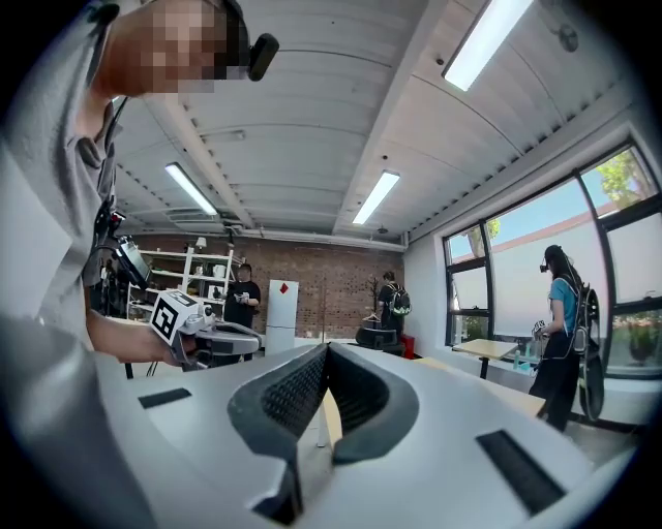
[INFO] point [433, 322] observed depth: 2665 mm.
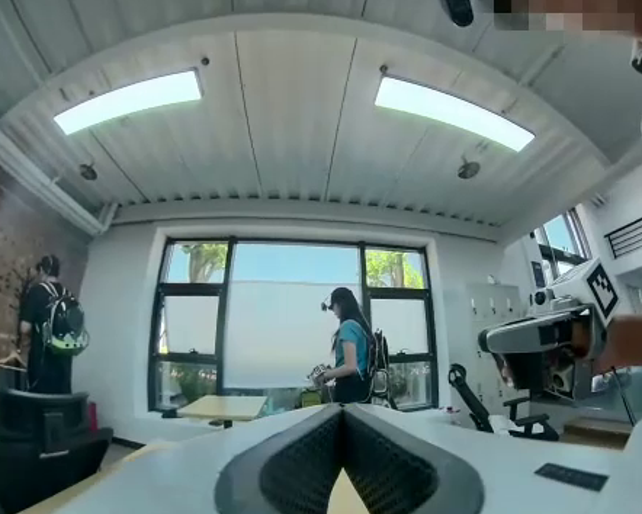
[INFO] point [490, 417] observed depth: 1176 mm.
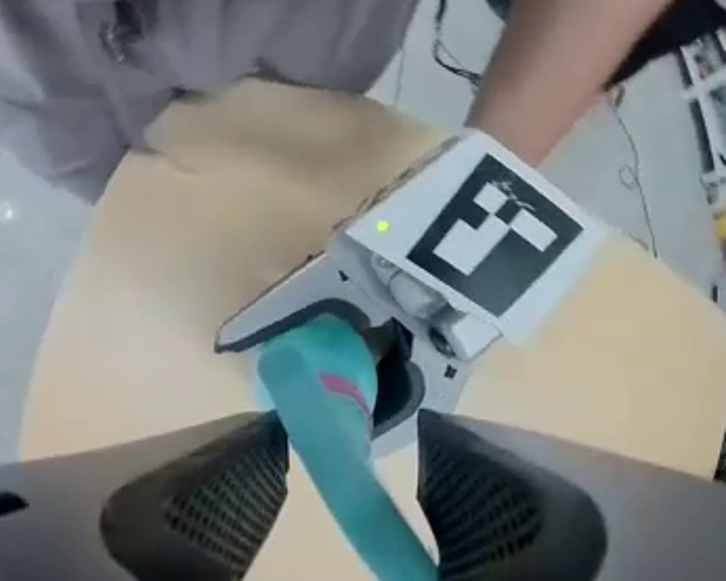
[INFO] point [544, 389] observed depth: 322 mm.
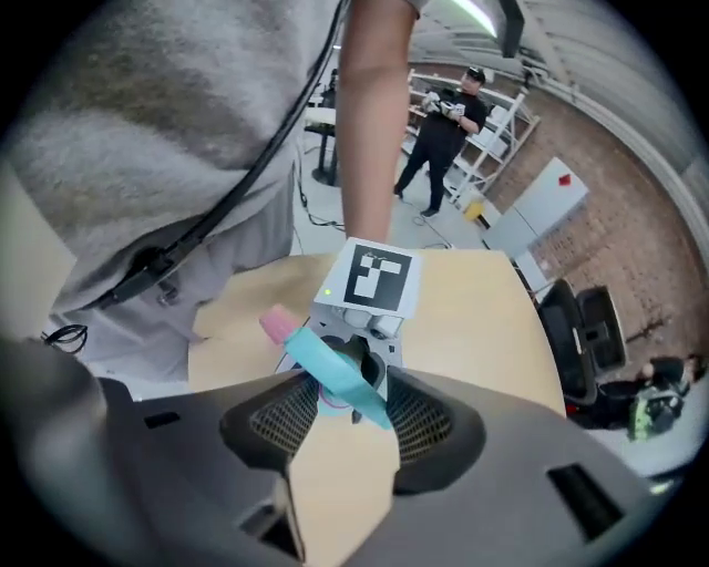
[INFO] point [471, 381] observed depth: 301 mm.
